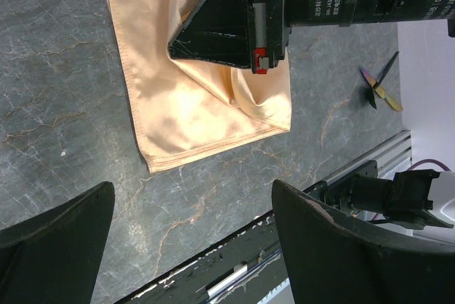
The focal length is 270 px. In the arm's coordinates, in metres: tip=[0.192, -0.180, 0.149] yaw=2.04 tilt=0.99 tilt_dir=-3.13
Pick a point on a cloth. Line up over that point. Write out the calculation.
Cloth: pixel (208, 107)
Where the gripper would land: (112, 168)
Error right in the picture: about 0.113 m
Error up in the picture: about 0.066 m
Picture right, in the arm's axes = (cos(yaw), sin(yaw)) = (cos(2.04), sin(2.04)) = (-0.452, 0.892)
Picture up, in the arm's axes = (-sin(yaw), cos(yaw)) = (-0.892, -0.452)
Move = error right * picture right + error up * picture up = 0.113 * (-0.452, 0.892) + 0.066 * (-0.892, -0.452) = (-0.110, 0.071) m
Target = tip + move = (0.192, -0.180) + (-0.110, 0.071) = (0.082, -0.109) m
Distance to move = sqrt((-0.110)^2 + 0.071^2) = 0.131 m
Lined up to begin with (within 0.02 m)? 0.131 >= 0.02, so no
